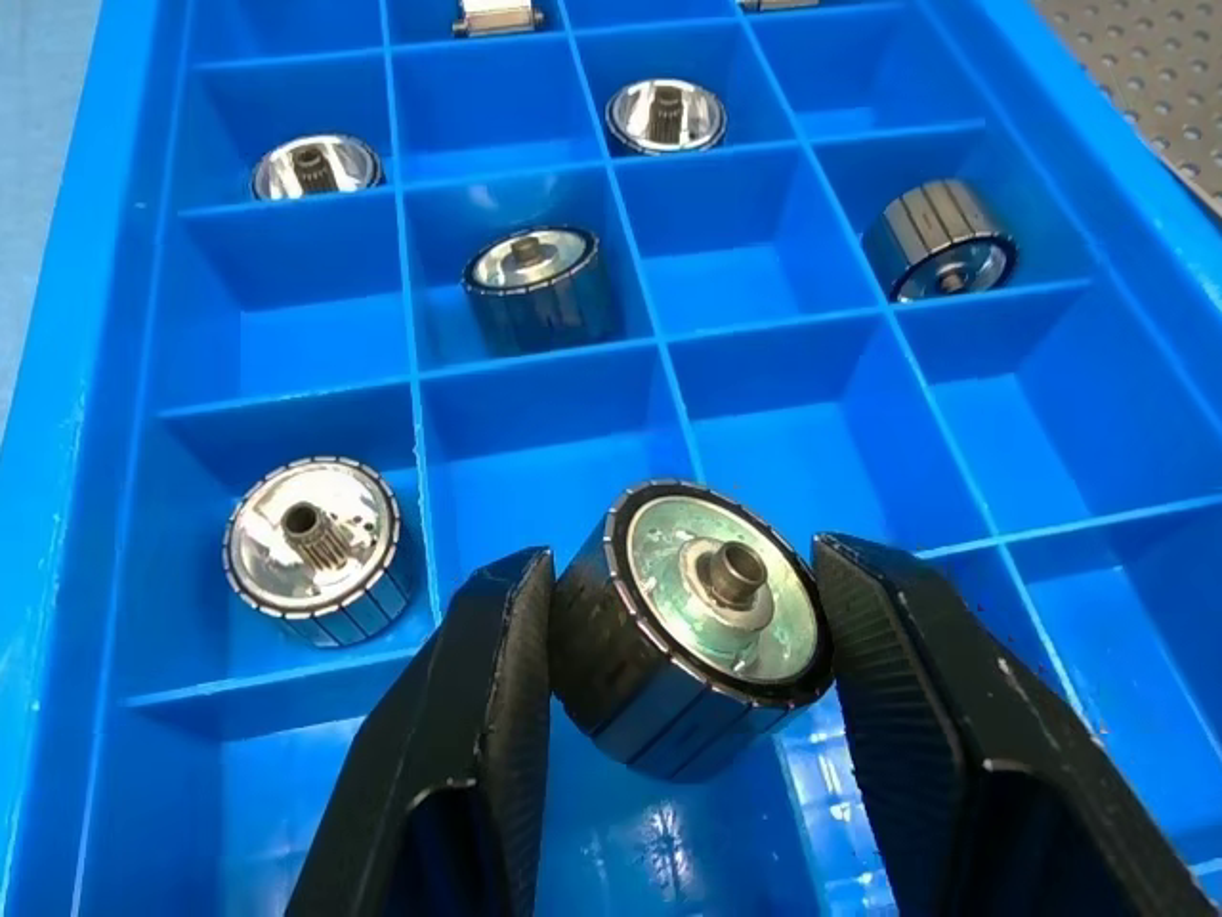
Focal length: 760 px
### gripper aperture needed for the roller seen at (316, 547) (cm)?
3.0cm

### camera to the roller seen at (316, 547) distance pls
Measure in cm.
13.3cm

